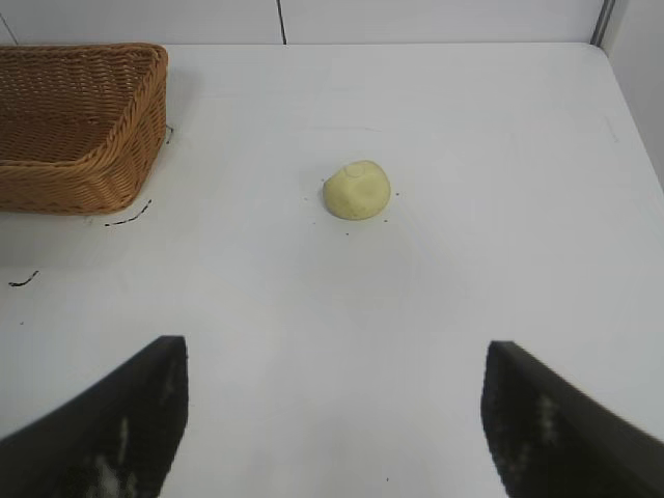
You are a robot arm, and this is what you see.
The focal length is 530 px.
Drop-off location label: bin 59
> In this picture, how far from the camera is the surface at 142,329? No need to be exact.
About 43 cm.
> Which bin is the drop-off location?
The drop-off location is bin 59.
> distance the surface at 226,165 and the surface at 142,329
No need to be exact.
About 20 cm.
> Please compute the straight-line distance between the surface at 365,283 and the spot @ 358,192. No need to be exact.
About 9 cm.
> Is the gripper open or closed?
It is open.
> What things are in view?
Wicker basket, yellowish round object, white table, gripper fingers
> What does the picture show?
A small, round, pale yellow object sits on a white table near a brown wicker basket, with two dark gripper fingers at the bottom.
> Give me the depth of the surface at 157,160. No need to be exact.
About 57 cm.
